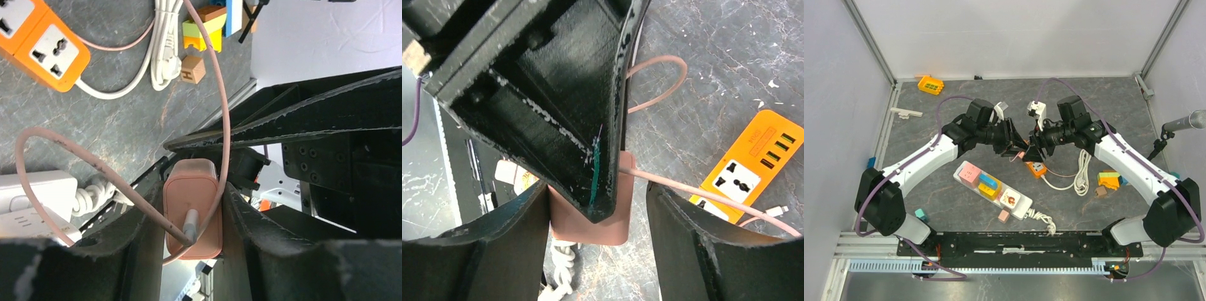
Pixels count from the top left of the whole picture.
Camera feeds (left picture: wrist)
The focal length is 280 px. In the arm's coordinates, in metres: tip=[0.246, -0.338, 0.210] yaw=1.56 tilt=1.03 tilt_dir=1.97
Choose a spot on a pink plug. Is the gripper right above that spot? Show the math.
Pink plug: at (192, 211)
Going straight down, the gripper lands at: (5, 110)
Error right in the picture ≈ -0.019 m (as if seen from straight overhead; perspective puts the point's pixel right of the landing spot)
Error up in the picture ≈ 0.003 m
Picture right, in the arm's axes = (cos(yaw), sin(yaw)) = (cos(1.56), sin(1.56)) = (0.011, 1.000)
Picture up, in the arm's axes = (-sin(yaw), cos(yaw)) = (-1.000, 0.011)
Move = error right * picture right + error up * picture up = -0.019 * (0.011, 1.000) + 0.003 * (-1.000, 0.011) = (-0.003, -0.019) m
Target = tip + move = (0.246, -0.338) + (-0.003, -0.019) = (0.243, -0.357) m
Length of the move = sqrt((-0.003)^2 + (-0.019)^2) = 0.019 m
Lined up (within 0.02 m)? 0.019 < 0.02, so yes
